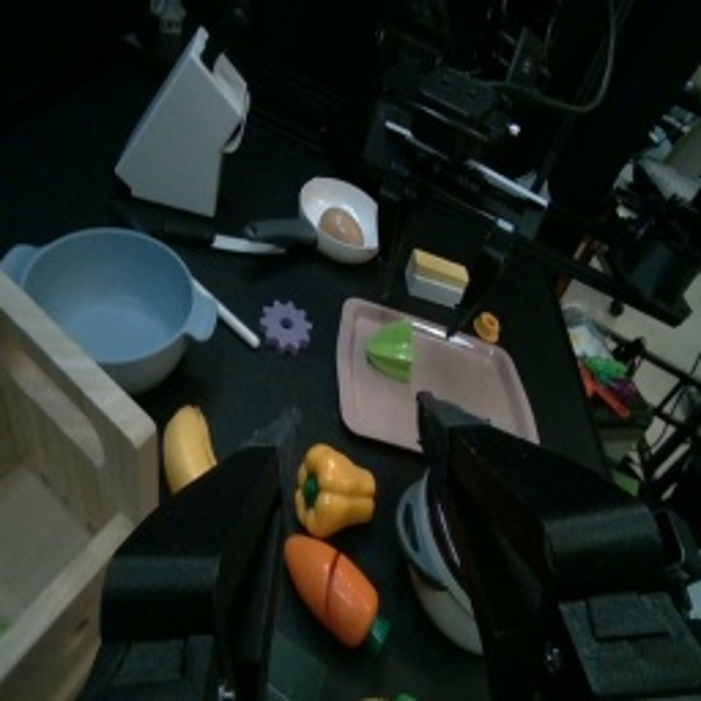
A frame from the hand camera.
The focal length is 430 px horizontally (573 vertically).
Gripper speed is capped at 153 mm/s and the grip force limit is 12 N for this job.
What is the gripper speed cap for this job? The gripper speed is capped at 153 mm/s.
Is it the yellow banana seen at (187, 447) or the spot at (316, 308) that's farther from the camera? Answer in JSON. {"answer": "spot at (316, 308)"}
Which sits in front relative to the camera, the white knife block seen at (187, 124) or the light blue bowl seen at (110, 297)? Answer in JSON. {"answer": "light blue bowl"}
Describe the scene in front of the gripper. A dark tabletop holds toy food and kitchen items, including a yellow pepper, an orange carrot-like toy, a banana, a blue bowl and a pink tray with a green piece on it. A white block stands at the back near a small white pan holding a brown egg-like object, and part of a wooden box is at the left. The gripper's two black fingers reach in from the bottom.
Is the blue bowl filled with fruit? No, it looks empty.
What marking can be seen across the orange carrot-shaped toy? A dark line, like a cut seam.
